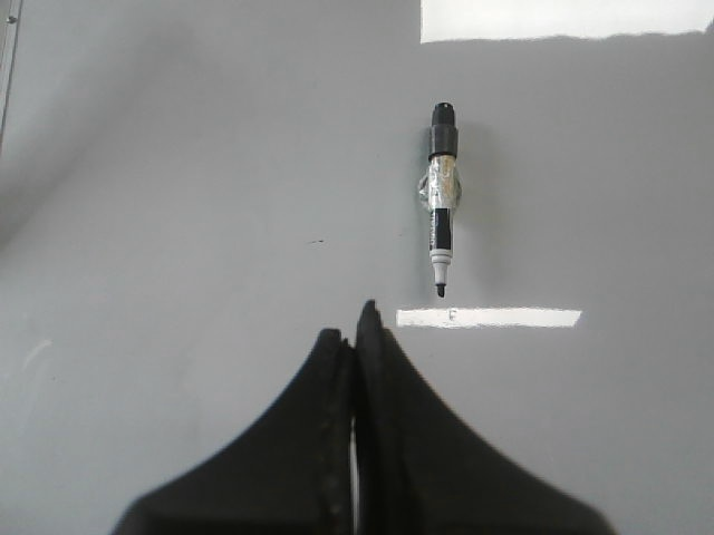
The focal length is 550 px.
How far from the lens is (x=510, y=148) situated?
398 mm

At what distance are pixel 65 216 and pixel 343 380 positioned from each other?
1.150 ft

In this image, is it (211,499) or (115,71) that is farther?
(115,71)

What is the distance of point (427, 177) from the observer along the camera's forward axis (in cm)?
37.8

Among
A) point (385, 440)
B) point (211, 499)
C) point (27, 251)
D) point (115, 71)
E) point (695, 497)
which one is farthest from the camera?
point (115, 71)

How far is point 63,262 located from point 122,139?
0.096 metres

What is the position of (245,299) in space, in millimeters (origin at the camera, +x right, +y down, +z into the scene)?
(-77, 39, 375)

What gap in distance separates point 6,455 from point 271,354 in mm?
179

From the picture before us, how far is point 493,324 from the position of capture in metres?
0.370

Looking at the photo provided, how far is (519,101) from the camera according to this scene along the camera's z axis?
15.94 inches

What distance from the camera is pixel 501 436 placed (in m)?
0.355

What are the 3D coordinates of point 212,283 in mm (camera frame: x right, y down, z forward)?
(-100, 28, 377)

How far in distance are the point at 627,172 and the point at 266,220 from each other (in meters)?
0.259

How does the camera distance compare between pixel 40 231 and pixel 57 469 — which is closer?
pixel 57 469

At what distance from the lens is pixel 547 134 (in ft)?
1.310

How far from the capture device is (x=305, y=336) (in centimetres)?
37.0

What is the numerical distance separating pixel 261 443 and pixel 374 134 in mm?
345

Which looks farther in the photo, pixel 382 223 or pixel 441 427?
pixel 382 223

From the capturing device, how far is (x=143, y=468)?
1.154 ft

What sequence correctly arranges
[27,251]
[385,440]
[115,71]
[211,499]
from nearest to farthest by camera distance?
[211,499] < [385,440] < [27,251] < [115,71]

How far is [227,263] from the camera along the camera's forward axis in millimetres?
380

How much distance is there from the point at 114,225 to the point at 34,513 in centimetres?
19.0

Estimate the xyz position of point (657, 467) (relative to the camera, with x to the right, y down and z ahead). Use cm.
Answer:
(19.0, 14.3, 35.0)
